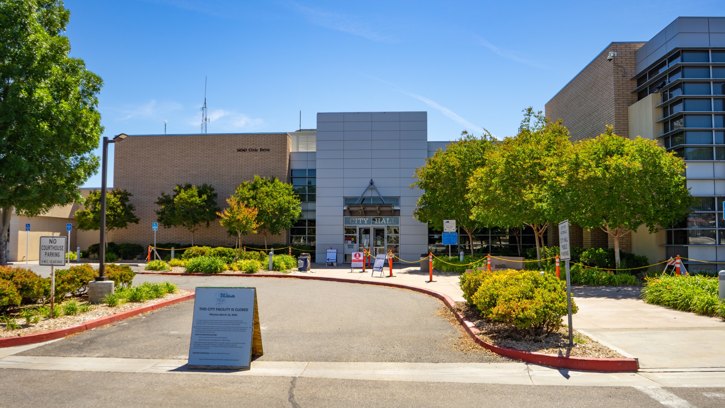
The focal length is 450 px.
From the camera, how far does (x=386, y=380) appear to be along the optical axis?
6465 mm

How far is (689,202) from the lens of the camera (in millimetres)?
17109

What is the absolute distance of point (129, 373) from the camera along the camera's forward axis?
22.2 feet

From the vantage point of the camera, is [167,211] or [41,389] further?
[167,211]

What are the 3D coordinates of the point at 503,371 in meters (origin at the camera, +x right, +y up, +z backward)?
(2.17, -2.57, -6.86)

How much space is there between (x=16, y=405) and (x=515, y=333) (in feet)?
25.4

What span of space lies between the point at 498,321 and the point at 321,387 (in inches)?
188

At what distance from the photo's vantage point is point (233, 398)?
5695mm

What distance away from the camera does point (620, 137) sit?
17578mm

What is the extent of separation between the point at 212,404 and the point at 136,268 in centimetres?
2301

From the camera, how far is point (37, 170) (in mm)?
12797

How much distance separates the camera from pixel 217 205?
33.2 metres

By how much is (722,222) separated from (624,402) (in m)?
16.8

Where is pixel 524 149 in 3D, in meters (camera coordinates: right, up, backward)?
(7.32, 2.44, -20.11)

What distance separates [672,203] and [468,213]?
399 inches

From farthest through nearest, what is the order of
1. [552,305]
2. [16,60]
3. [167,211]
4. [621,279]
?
[167,211], [621,279], [16,60], [552,305]

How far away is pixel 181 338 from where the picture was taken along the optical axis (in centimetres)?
903

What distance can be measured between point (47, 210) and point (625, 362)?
17691 millimetres

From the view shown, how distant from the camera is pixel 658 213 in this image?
16.4 m

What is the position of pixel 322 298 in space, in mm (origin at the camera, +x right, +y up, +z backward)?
(-1305, -3085, -14531)

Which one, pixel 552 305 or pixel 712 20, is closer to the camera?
pixel 552 305

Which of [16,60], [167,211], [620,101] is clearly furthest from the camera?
[167,211]
